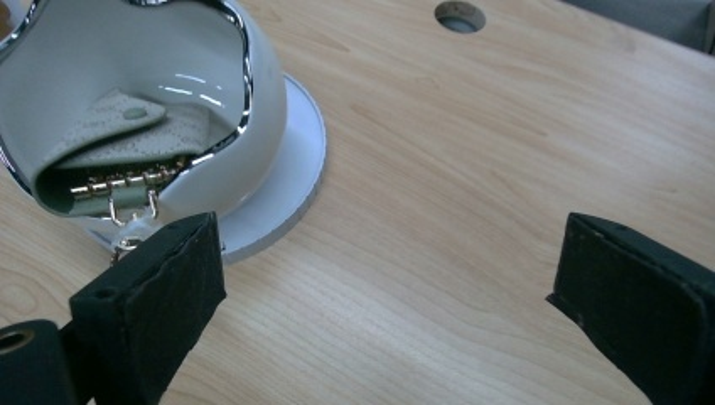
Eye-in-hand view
Which of the table @ (473, 169) and the perforated pouch @ (140, 129) is the camera farther from?
I'd go with the table.
Which of the white bowl @ (262, 110) and the surface at (44, 294) is the camera farther from?
I'd go with the surface at (44, 294).
Which of the surface at (648, 51) and the surface at (213, 172) is the camera farther from?
I'd go with the surface at (648, 51).
Which of the surface at (420, 334) and the surface at (456, 66) is the camera farther from?
I'd go with the surface at (456, 66).
